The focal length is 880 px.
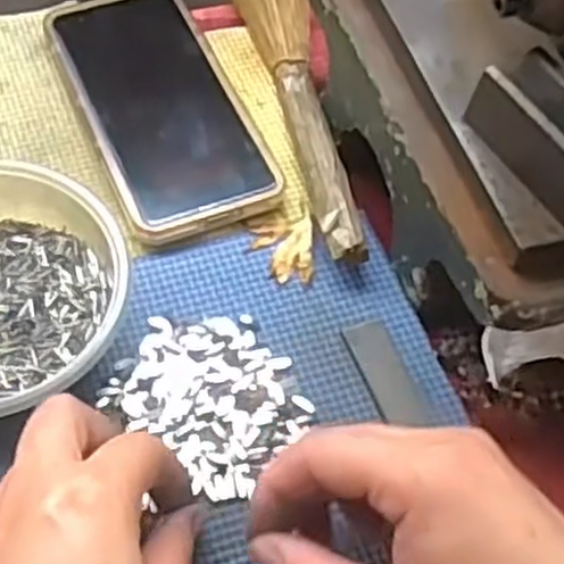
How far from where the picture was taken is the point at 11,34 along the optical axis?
0.468m

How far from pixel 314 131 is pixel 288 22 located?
8.6cm

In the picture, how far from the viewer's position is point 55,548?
250 millimetres

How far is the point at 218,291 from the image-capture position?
1.304 ft

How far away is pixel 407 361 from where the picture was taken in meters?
0.390

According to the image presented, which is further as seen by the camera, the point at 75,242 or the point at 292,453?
the point at 75,242

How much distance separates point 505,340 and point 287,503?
13.7cm

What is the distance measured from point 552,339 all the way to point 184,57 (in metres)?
0.228

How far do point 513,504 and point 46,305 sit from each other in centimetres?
19.5

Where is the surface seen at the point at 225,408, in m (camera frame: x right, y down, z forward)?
(-0.023, 0.052, 0.361)

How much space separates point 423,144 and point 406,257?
5.6 cm

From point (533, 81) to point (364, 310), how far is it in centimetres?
12.0

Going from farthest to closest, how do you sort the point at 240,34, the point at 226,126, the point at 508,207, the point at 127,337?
the point at 240,34 > the point at 226,126 > the point at 127,337 > the point at 508,207

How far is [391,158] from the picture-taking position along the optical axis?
1.276 feet

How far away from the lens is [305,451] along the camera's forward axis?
0.938ft

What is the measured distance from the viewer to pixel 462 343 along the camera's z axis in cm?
40.1

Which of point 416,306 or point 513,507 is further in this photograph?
point 416,306

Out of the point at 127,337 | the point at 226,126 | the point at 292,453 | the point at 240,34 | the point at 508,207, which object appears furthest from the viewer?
the point at 240,34

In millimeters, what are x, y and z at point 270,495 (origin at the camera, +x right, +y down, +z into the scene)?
(-4, 70, 292)

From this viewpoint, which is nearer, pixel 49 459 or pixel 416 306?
pixel 49 459

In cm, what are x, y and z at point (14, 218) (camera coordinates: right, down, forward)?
(-11.9, -2.8, 38.1)

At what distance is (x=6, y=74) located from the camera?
0.452 m

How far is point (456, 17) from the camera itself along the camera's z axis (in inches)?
15.79
